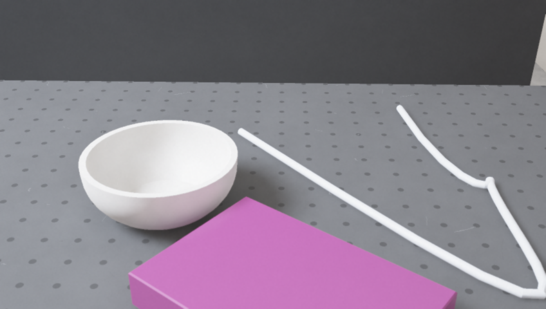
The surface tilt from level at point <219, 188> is 85 degrees.
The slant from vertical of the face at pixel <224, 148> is 4 degrees.
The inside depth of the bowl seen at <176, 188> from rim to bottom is 4 centimeters.
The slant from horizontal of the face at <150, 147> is 69 degrees.
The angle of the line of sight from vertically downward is 61 degrees.
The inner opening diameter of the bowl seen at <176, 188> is 9 centimeters.
